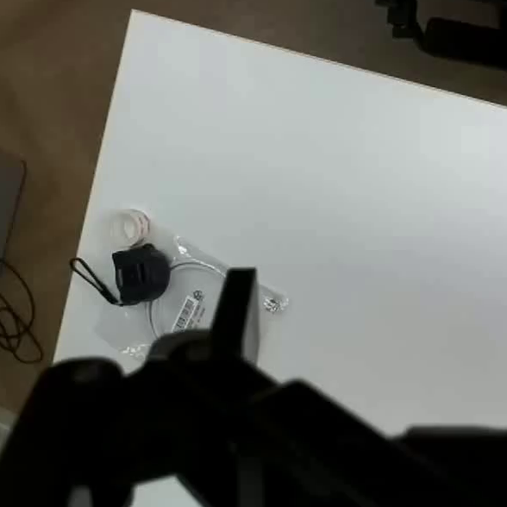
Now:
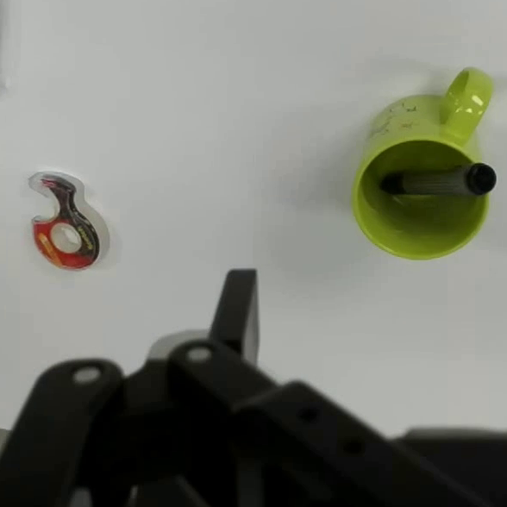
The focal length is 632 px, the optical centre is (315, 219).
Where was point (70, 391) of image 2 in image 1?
on the gripper
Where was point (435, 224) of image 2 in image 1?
out of view
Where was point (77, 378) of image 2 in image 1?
on the gripper
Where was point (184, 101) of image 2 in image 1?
hidden
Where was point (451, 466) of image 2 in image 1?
on the gripper
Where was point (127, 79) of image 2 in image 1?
hidden
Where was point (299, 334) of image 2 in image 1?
out of view
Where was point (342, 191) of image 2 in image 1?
out of view
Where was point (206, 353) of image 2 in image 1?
on the gripper
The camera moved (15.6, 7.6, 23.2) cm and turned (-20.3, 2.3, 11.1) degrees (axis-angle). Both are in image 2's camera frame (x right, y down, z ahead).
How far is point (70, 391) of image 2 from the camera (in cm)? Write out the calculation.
In image 1: it moves with the camera, so can't triangulate
Estimated depth: about 10.2 cm
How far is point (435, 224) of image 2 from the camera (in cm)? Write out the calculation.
In image 1: out of view, so can't triangulate
Estimated depth: about 46.3 cm
